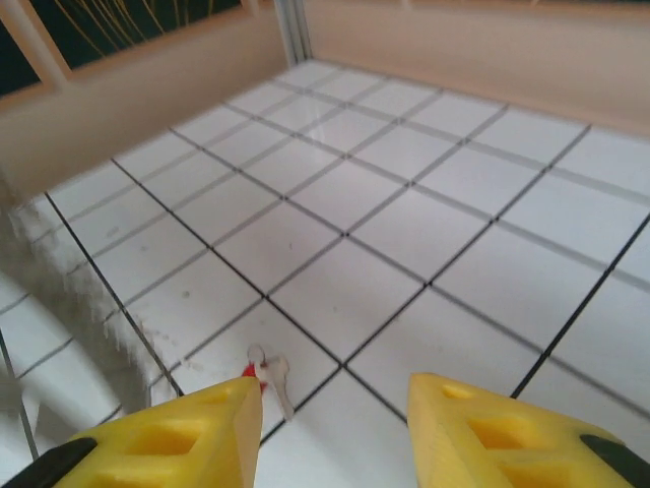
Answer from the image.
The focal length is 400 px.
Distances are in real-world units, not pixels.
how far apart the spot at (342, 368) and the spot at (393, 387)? 3.9 centimetres
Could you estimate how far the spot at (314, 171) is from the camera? 48.5 centimetres
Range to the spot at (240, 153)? 54.9 centimetres
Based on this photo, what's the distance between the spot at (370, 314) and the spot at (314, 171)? 22.3 centimetres
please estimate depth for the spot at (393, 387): 27.7 centimetres
